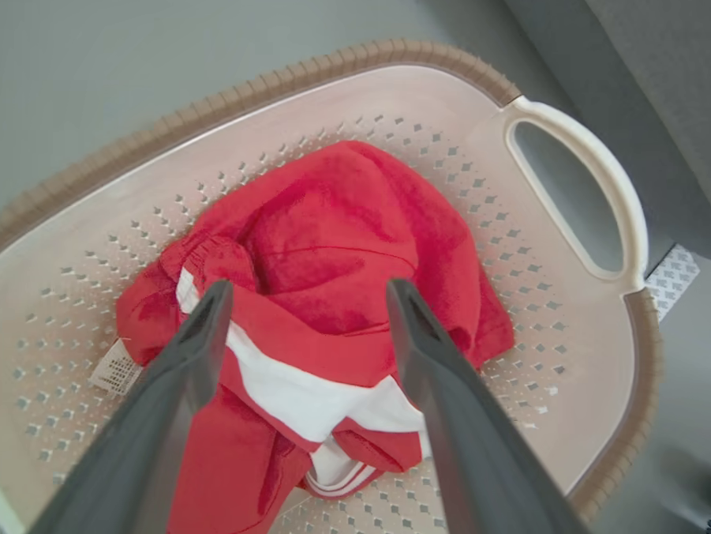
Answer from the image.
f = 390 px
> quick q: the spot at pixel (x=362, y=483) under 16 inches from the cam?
yes
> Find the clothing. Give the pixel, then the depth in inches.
(x=346, y=238), 7.8 inches
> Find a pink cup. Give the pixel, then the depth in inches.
not found
